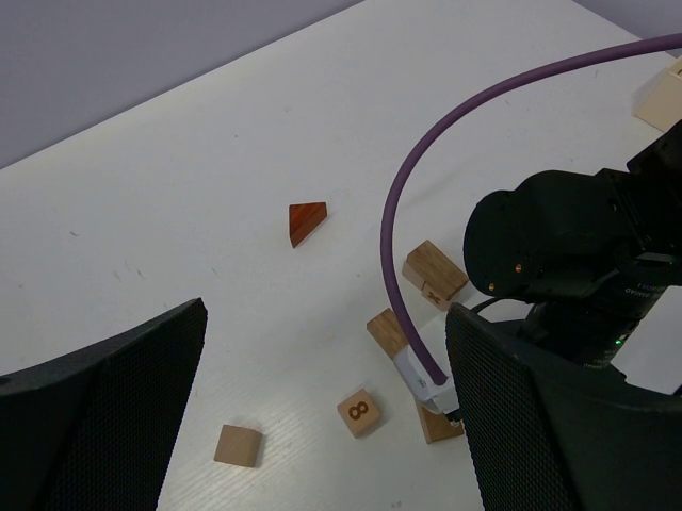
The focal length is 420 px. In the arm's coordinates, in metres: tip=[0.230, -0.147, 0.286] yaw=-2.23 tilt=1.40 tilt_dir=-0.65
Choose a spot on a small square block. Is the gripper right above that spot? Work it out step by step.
Small square block: at (360, 414)
Going straight down, the gripper lands at: (345, 418)
Error right in the image ~ 0.014 m
Error up in the image ~ 0.003 m
Image right, in the arm's axes = (cos(yaw), sin(yaw)) = (cos(-2.23), sin(-2.23)) = (-0.612, -0.790)
Image up, in the arm's axes = (-sin(yaw), cos(yaw)) = (0.790, -0.612)
Move = error right * image right + error up * image up = 0.014 * (-0.612, -0.790) + 0.003 * (0.790, -0.612) = (-0.006, -0.013) m
Target = tip + move = (0.230, -0.147) + (-0.006, -0.013) = (0.224, -0.160) m
Distance to move = sqrt((-0.006)**2 + (-0.013)**2) = 0.014 m
Lined up (within 0.02 m)? 0.014 < 0.02, so yes
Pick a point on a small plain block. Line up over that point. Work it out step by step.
Small plain block: at (240, 442)
Going straight down, the gripper lands at: (345, 418)
Error right in the image ~ -0.092 m
Error up in the image ~ -0.020 m
Image right, in the arm's axes = (cos(yaw), sin(yaw)) = (cos(-2.23), sin(-2.23)) = (-0.612, -0.790)
Image up, in the arm's axes = (-sin(yaw), cos(yaw)) = (0.790, -0.612)
Move = error right * image right + error up * image up = -0.092 * (-0.612, -0.790) + (-0.020) * (0.790, -0.612) = (0.041, 0.085) m
Target = tip + move = (0.230, -0.147) + (0.041, 0.085) = (0.271, -0.062) m
Distance to move = sqrt(0.041**2 + 0.085**2) = 0.094 m
Lined up before moving (within 0.02 m)? 0.094 >= 0.02, so no
